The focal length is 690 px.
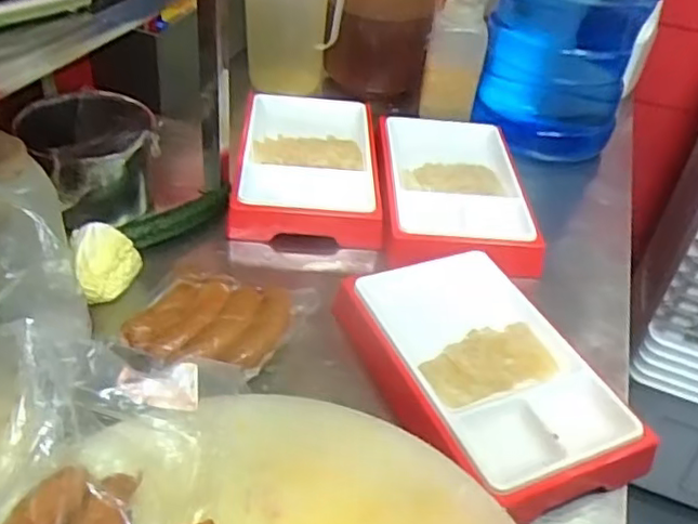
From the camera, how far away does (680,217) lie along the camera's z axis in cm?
118.7

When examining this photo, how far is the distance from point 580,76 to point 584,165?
0.13 meters

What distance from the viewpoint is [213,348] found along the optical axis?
25.19 inches

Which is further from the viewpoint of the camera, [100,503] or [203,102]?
[203,102]

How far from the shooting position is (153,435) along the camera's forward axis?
0.51m

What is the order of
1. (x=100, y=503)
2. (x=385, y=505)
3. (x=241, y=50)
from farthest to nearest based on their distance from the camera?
1. (x=241, y=50)
2. (x=385, y=505)
3. (x=100, y=503)

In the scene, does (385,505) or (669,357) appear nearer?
(385,505)

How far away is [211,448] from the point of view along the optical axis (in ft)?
1.69

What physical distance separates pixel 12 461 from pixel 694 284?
1022mm

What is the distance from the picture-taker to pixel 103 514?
43.7 cm

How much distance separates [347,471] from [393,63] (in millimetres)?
661

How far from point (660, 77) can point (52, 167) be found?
99.0 centimetres

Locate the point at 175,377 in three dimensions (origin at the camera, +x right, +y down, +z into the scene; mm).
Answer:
(-134, 89, 535)

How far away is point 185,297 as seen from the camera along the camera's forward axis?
0.68 m

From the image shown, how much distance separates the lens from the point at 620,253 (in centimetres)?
89.3

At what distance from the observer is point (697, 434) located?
1.27 metres

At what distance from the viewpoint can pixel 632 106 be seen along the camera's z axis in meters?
1.21

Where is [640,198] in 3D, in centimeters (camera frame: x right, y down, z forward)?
(55.0, -12.0, 130.2)

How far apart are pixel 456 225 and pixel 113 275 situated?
381 mm

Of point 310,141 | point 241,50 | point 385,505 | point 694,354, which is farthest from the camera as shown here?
point 694,354

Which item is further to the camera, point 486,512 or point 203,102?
point 203,102

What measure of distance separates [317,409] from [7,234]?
0.916 ft

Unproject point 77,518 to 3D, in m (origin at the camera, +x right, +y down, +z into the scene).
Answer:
(-0.169, 0.159, 0.429)
